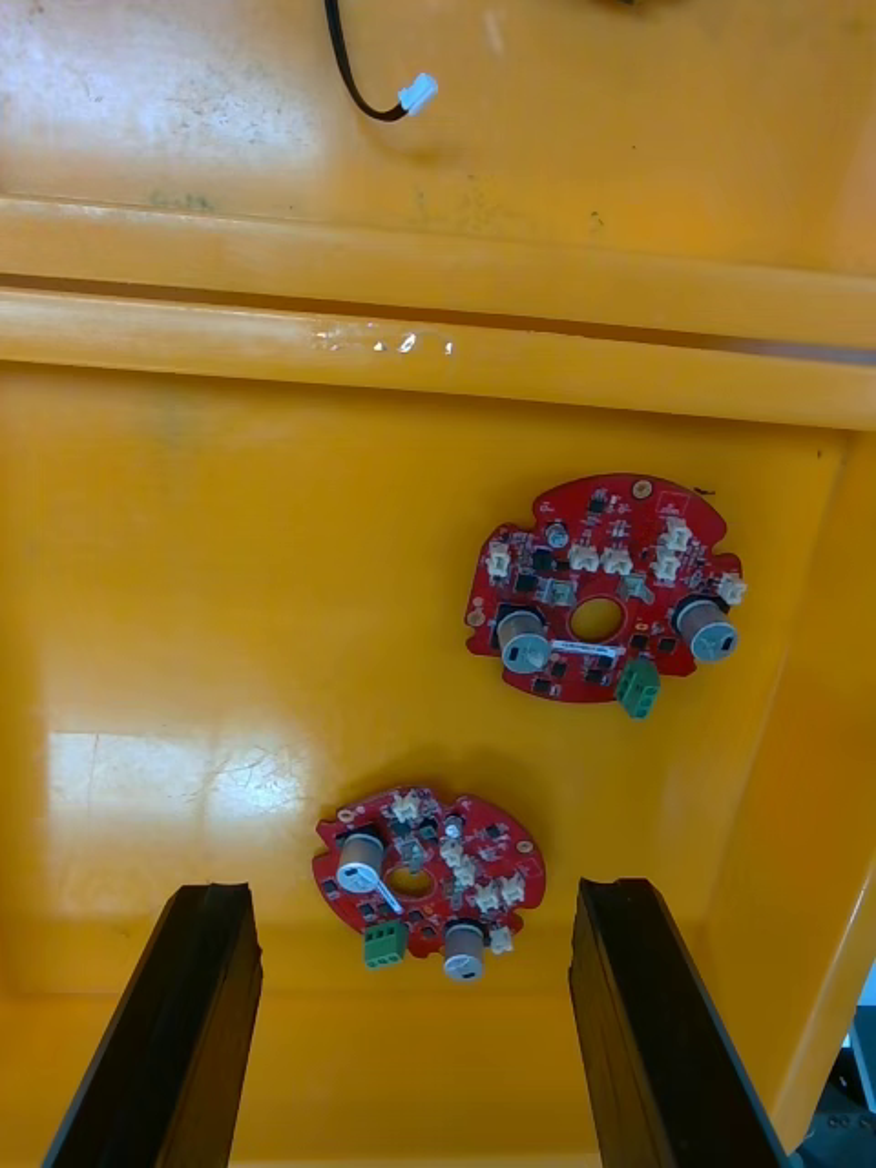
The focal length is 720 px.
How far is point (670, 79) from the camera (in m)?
0.200
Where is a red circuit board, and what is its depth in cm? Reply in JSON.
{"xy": [493, 845], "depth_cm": 27.6}
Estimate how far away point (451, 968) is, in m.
0.284
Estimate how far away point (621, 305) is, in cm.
15.9
